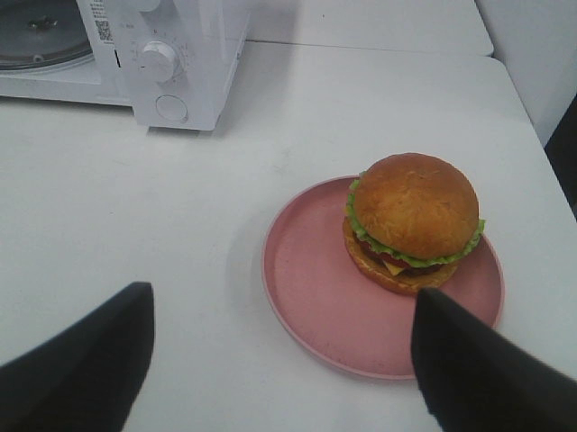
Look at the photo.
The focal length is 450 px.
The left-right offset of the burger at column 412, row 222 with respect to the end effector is 9.4cm to the right.
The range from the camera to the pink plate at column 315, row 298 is 38.6cm.
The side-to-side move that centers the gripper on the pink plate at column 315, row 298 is 2.8cm to the right.
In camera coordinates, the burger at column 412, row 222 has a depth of 32.9cm.
